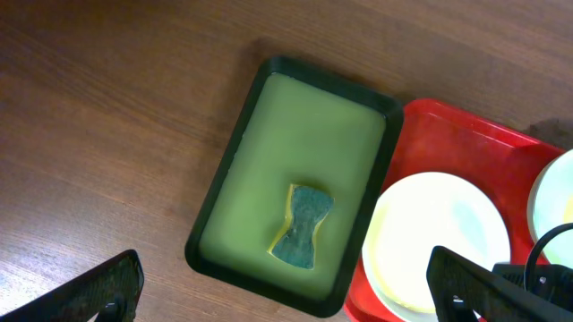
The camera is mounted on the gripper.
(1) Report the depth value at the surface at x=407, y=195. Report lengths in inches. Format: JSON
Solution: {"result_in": 14.8}
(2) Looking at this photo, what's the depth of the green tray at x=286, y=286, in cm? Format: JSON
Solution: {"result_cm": 35.0}
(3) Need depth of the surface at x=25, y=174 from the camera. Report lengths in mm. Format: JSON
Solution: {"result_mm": 352}
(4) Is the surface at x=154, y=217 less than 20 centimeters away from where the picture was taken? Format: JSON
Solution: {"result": false}
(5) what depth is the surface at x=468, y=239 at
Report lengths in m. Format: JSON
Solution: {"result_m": 0.375}
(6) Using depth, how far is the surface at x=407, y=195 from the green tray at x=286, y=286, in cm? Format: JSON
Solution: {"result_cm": 19.2}
